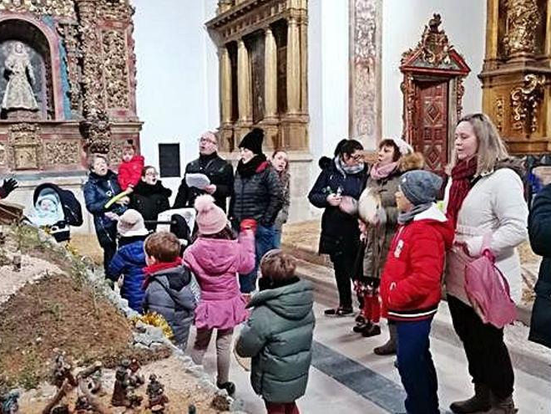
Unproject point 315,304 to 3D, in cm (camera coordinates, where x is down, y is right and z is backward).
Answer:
(95, 39, -544)

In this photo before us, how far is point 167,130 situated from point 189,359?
9616 millimetres

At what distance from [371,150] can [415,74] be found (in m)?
1.55

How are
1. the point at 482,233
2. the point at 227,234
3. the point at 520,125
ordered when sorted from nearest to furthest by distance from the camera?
1. the point at 482,233
2. the point at 227,234
3. the point at 520,125

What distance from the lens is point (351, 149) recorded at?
4.42m

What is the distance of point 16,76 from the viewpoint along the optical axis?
1013 cm

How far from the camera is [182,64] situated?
12.1 meters

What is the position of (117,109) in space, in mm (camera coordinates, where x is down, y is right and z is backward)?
(-1901, -3075, -11050)

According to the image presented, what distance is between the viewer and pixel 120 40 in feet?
36.0

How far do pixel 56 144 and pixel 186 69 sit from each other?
324 centimetres

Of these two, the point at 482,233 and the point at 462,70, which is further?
the point at 462,70

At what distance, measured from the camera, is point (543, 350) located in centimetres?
366

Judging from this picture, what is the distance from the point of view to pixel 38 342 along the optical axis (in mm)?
2926

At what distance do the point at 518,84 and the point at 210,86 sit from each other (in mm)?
6312

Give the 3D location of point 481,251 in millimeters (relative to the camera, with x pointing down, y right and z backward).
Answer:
(205, 951, -2574)

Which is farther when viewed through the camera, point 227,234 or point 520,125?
point 520,125

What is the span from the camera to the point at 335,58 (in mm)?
8718

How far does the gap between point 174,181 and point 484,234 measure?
9992 millimetres

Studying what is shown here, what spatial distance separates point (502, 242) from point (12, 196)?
906 centimetres

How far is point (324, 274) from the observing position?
19.6 ft

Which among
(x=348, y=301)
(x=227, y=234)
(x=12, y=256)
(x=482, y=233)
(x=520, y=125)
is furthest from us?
(x=520, y=125)

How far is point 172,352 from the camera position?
2.95 meters
